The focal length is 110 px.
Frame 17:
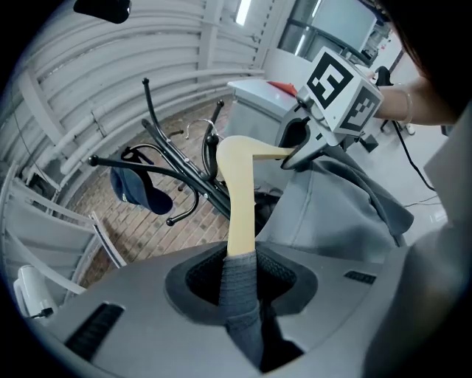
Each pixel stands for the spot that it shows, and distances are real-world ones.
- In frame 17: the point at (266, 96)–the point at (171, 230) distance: 32.0 inches.
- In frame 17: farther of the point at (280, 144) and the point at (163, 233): The point at (163, 233).
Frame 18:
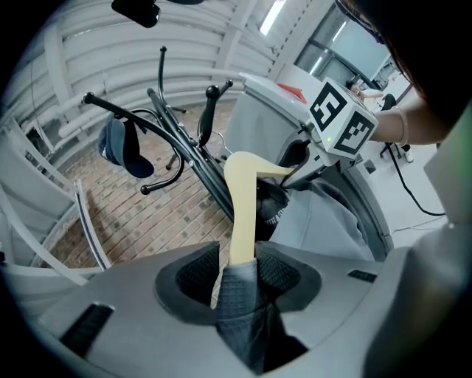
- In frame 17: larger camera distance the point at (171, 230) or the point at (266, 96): The point at (171, 230).
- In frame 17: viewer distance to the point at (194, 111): 48.8 inches.
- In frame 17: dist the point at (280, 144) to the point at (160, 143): 12.2 inches.
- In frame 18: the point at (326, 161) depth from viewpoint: 5.3 inches.
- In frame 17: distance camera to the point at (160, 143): 10.4 inches.
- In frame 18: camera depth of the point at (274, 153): 15.8 inches.
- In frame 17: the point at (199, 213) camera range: 27.7 inches.
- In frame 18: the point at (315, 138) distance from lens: 5.5 inches.
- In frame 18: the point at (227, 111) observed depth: 54.4 inches.
